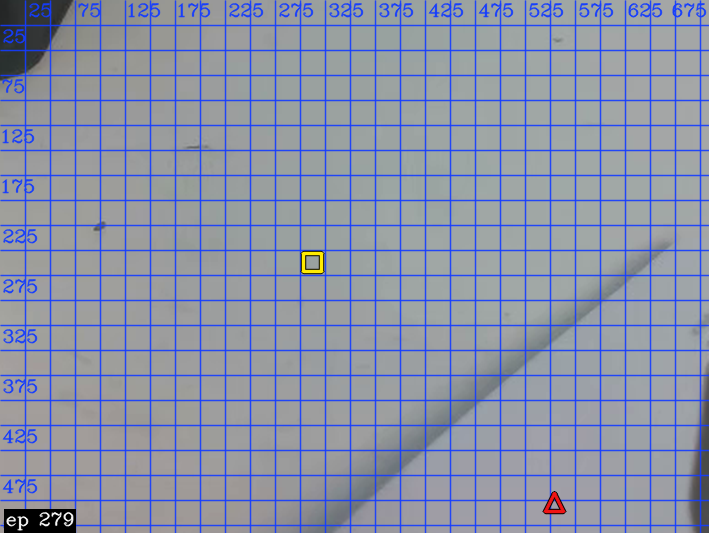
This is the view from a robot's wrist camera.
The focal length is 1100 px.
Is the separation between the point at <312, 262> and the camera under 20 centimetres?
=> Nope
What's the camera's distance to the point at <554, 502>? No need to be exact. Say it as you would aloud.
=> Twenty-six centimetres
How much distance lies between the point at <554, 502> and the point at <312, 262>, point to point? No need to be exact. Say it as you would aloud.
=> Eleven centimetres
